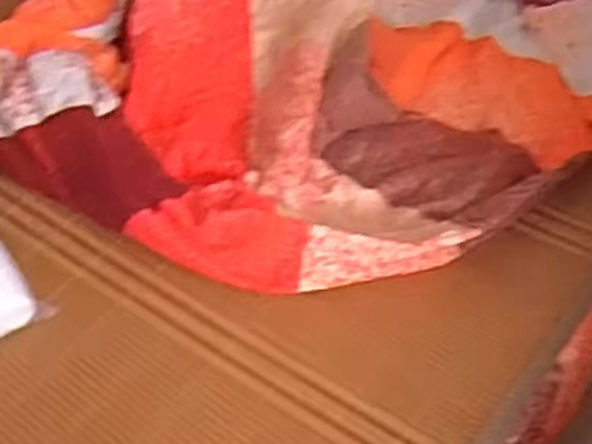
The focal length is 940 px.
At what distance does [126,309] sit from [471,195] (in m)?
0.475

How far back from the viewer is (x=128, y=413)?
104.6 centimetres

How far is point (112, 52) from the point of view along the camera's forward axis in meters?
1.457

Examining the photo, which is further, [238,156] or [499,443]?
[238,156]

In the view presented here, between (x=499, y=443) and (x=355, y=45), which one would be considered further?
(x=355, y=45)

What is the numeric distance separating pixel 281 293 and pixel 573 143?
48.1 cm

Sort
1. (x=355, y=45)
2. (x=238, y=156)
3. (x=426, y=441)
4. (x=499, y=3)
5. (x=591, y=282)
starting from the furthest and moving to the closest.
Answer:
(x=499, y=3)
(x=355, y=45)
(x=238, y=156)
(x=591, y=282)
(x=426, y=441)

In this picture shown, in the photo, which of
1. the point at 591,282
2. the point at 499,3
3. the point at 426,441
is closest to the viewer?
the point at 426,441

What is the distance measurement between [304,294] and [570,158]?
42.0 centimetres

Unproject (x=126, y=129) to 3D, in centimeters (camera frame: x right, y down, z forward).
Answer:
(-23.3, -12.7, 128.6)

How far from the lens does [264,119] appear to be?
1.326 meters

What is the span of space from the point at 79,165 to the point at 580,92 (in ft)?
2.552

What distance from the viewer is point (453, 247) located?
46.82 inches

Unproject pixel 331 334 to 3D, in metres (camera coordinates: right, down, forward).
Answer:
(0.043, 0.138, 1.150)

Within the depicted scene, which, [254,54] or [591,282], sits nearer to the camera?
[591,282]

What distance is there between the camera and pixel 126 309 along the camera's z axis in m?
1.141

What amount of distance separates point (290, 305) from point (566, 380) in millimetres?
344

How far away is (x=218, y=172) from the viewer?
1.270 meters

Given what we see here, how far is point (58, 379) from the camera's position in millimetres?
1073

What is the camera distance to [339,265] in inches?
45.28

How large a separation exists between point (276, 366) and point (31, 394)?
281 mm

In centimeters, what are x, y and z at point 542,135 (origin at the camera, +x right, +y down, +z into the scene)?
(35.1, -12.3, 134.7)

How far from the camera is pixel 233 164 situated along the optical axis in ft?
4.156
